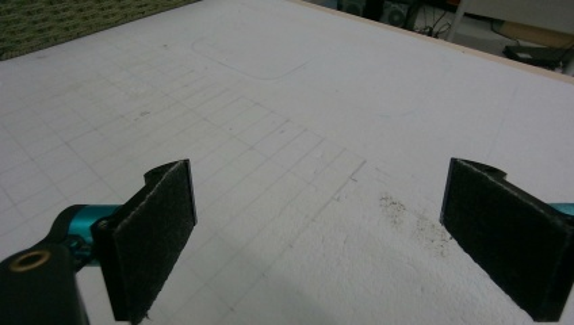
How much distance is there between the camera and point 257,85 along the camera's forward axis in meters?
0.305

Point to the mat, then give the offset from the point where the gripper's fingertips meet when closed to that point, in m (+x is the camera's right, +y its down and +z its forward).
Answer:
(68,23), offset (-0.279, -0.178, 0.250)

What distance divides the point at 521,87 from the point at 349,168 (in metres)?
0.244

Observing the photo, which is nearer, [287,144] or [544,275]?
[544,275]

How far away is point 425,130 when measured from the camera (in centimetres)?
25.9

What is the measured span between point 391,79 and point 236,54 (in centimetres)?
18.3

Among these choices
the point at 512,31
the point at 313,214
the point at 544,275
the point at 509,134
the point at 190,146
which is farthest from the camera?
the point at 512,31

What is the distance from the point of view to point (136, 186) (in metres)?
0.207

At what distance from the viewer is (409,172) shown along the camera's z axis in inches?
8.77

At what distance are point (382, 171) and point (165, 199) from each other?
0.178 m

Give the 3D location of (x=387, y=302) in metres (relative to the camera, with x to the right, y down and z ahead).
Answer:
(0.054, 0.075, 0.155)

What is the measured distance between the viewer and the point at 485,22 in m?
2.239

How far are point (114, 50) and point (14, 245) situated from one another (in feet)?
0.865

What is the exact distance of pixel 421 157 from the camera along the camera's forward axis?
0.772ft

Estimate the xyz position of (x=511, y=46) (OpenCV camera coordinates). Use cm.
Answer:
(142.1, -73.1, 185.0)

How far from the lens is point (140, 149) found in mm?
234

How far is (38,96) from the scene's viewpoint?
283 millimetres

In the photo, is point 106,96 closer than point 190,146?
No
